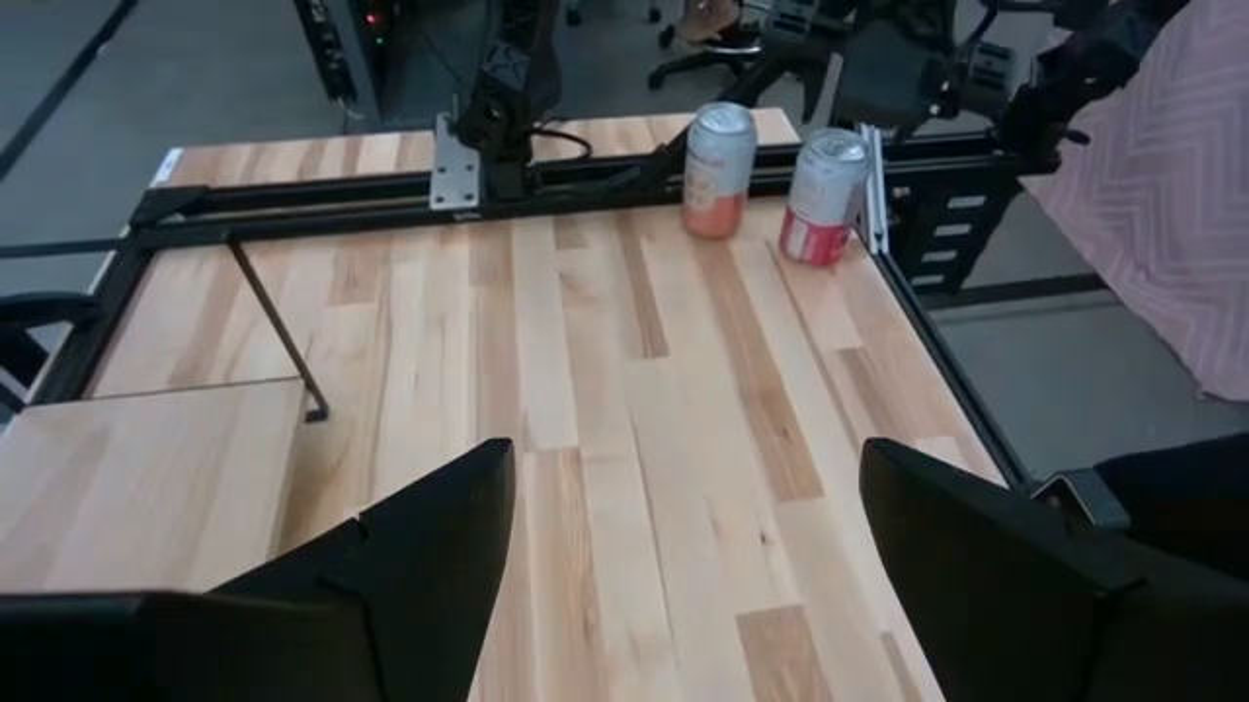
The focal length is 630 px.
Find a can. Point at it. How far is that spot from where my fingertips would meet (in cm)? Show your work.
Where the fingertips would meet: at (689, 468), depth: about 11.0 cm
Can: at (723, 143), depth: about 60.3 cm
Ahead = object depth - fingertip depth = 60.3 - 11.0 = 49.3 cm
Right of the fingertips: about 7.8 cm
Down from the fingertips: about -22.4 cm
Straight-line distance = sqrt(ahead^2 + right^2 + down^2) = sqrt(49.3^2 + 7.8^2 + (-22.4)^2) = 54.7 cm
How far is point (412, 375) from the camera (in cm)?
53.9
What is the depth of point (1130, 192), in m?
1.913
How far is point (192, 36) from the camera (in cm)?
270.4
